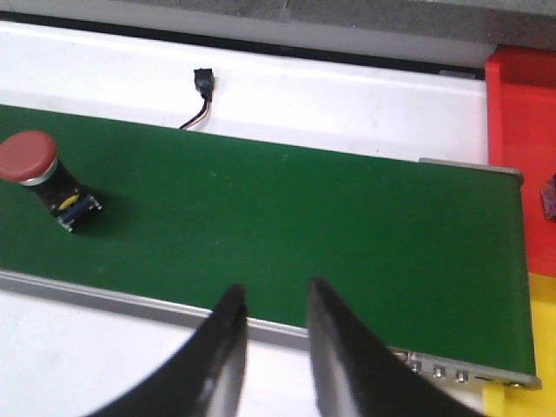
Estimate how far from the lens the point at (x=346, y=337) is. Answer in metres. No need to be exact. 0.08 metres
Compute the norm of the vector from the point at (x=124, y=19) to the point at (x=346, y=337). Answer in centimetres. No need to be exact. 54 centimetres
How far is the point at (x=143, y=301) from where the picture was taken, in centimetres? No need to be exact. 30 centimetres
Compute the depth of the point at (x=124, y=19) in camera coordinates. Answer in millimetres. 523 millimetres
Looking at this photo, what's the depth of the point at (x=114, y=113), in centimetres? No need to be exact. 47 centimetres
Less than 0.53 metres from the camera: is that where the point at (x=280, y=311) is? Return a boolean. true
